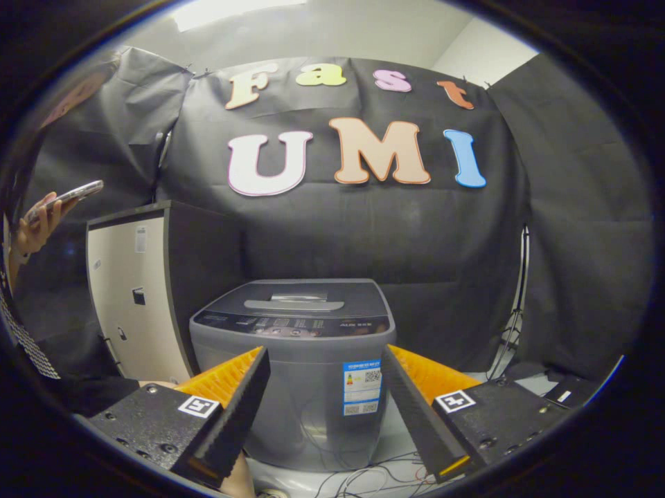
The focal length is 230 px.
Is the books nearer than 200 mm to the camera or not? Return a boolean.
not visible
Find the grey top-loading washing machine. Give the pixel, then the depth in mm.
(296, 373), 283 mm
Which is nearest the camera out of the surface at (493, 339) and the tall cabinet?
tall cabinet
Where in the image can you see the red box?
no red box in view
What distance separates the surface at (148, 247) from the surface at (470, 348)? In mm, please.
1144
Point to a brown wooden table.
not in frame
